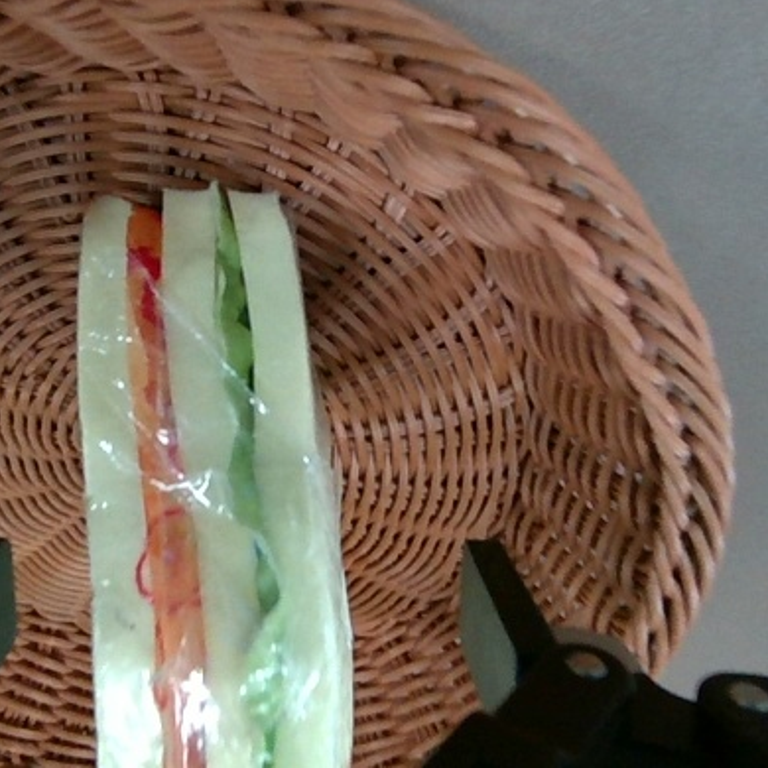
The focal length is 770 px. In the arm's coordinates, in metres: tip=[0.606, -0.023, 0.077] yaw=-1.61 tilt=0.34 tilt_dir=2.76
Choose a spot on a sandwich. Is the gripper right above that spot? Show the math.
Sandwich: at (199, 473)
Spot straight below the gripper: (244, 550)
Error right in the picture: about -0.009 m
Error up in the picture: about 0.019 m
Picture right, in the arm's axes = (cos(yaw), sin(yaw)) = (cos(-1.61), sin(-1.61)) = (-0.039, -0.999)
Picture up, in the arm's axes = (-sin(yaw), cos(yaw)) = (0.999, -0.039)
Move = error right * picture right + error up * picture up = -0.009 * (-0.039, -0.999) + 0.019 * (0.999, -0.039) = (0.019, 0.008) m
Goal = tip + move = (0.606, -0.023) + (0.019, 0.008) = (0.625, -0.015) m
Distance to move = sqrt(0.019^2 + 0.008^2) = 0.021 m
Lined up (within 0.02 m)? 0.021 >= 0.02, so no
